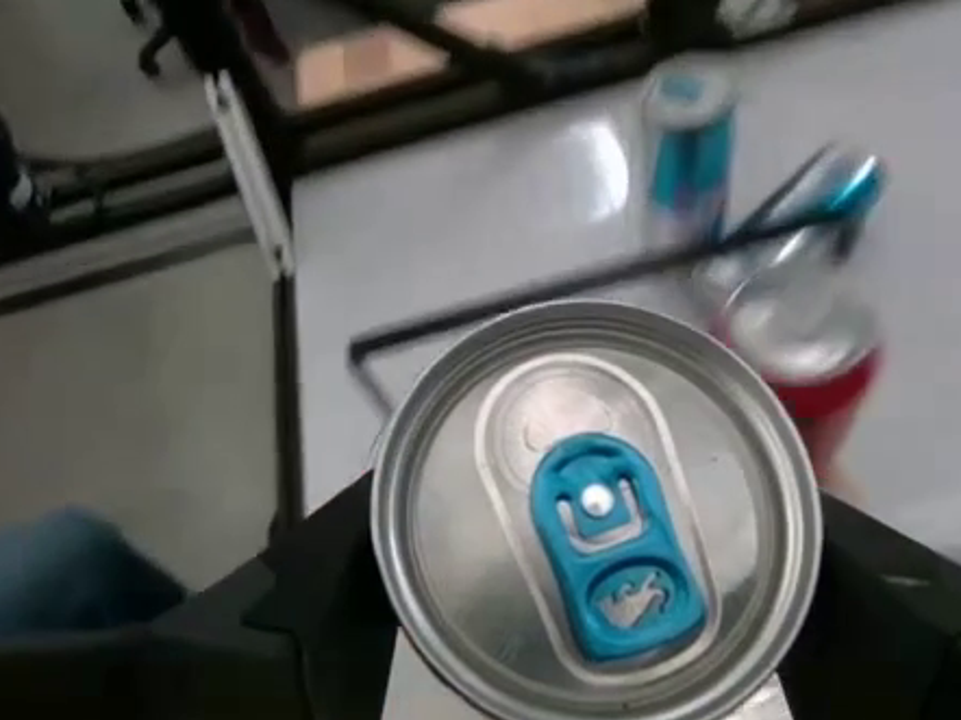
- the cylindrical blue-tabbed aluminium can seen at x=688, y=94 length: 107 mm
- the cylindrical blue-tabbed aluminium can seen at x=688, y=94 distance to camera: 382 mm
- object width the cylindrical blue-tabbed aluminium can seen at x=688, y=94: 47 mm
